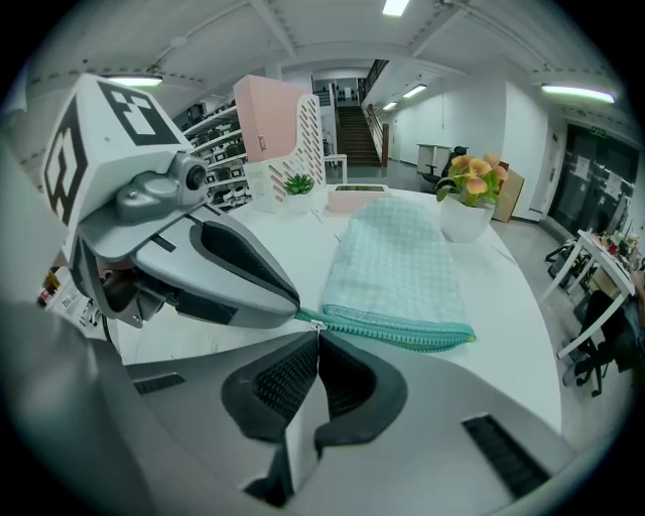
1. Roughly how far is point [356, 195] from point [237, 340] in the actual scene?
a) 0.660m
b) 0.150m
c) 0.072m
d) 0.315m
d
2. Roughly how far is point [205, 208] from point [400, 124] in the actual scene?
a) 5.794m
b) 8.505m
a
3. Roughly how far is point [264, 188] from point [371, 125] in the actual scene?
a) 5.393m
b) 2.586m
a
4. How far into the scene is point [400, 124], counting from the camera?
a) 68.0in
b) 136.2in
b
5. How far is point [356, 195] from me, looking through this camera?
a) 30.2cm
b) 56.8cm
a
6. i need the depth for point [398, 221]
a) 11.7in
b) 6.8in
b
